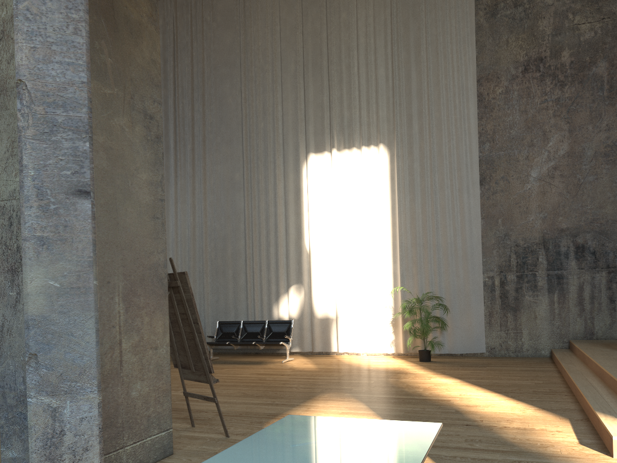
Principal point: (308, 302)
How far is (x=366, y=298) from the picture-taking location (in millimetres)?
11245

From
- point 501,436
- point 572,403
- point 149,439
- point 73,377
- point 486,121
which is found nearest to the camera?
point 73,377

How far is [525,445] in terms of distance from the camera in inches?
172

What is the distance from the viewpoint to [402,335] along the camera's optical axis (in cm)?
1088

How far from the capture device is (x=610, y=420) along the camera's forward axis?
14.6ft

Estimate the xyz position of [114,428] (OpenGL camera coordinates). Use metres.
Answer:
(-1.38, -0.90, -3.77)

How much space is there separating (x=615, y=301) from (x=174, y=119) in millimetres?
10382

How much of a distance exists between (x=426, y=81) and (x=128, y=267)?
878 cm

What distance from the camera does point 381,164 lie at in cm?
1102

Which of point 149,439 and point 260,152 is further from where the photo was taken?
point 260,152

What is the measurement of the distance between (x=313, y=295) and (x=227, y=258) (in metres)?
2.33

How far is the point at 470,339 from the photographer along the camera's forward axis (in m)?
10.5

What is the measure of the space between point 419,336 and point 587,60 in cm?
596

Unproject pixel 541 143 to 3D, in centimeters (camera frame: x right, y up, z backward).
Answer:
(446, 304, -1010)

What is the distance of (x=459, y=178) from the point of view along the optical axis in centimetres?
1049

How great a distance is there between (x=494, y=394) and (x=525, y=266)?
450 centimetres

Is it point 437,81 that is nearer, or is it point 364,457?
point 364,457

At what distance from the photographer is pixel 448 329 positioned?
10.7 meters

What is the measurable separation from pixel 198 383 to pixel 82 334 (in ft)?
19.1

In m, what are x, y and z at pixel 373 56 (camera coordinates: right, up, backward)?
(1.37, 5.17, -11.09)

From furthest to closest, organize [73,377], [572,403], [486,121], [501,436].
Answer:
[486,121]
[572,403]
[501,436]
[73,377]

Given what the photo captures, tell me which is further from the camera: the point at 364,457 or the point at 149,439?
the point at 149,439

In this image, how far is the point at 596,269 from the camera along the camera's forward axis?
9.81 meters
